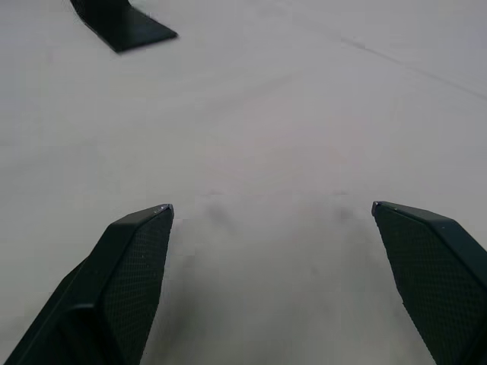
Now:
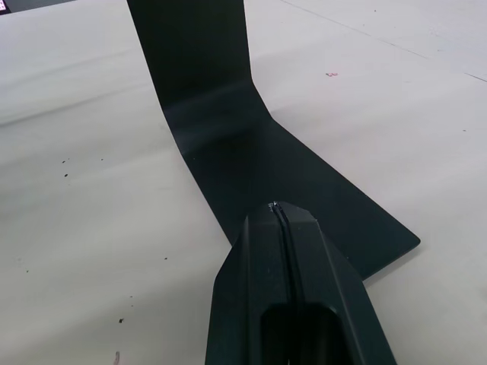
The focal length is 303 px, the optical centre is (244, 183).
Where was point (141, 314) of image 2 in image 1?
[60, 62]
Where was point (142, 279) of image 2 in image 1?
[59, 56]
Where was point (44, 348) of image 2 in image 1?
[14, 73]
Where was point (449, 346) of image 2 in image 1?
[181, 58]
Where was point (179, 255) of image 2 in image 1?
[76, 49]
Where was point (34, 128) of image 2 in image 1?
out of view
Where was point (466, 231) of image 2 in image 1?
[202, 37]
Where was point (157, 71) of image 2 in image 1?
out of view
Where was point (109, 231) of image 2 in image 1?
[37, 47]
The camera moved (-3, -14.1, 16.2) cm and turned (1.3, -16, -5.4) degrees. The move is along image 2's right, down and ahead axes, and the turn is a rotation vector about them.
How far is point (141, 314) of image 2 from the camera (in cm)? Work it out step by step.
In image 1: (60, 62)
Lens distortion: small
Without the rotation = (60, 62) rotated by (-1.3, 16, 5.4) degrees = (172, 72)
Parallax in y = 72 - 314 = -242 px
Pixels from centre = 72 - 183 = -111 px
Depth = (focal length * move down - pixels from centre * move ahead) / parallax = (303 * (-14.1) - (-111) * 16.2) / (-242) = (-4272.3 - (-1798.2)) / (-242) = -2474.1 / (-242) = 10.2 cm
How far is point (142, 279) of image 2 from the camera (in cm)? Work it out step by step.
In image 1: (59, 56)
Lens distortion: small
Without the rotation = (59, 56) rotated by (-1.3, 16, 5.4) degrees = (172, 66)
Parallax in y = 66 - 279 = -213 px
Pixels from centre = 66 - 183 = -117 px
Depth = (focal length * move down - pixels from centre * move ahead) / parallax = (303 * (-14.1) - (-117) * 16.2) / (-213) = (-4272.3 - (-1895.4)) / (-213) = -2376.9 / (-213) = 11.2 cm
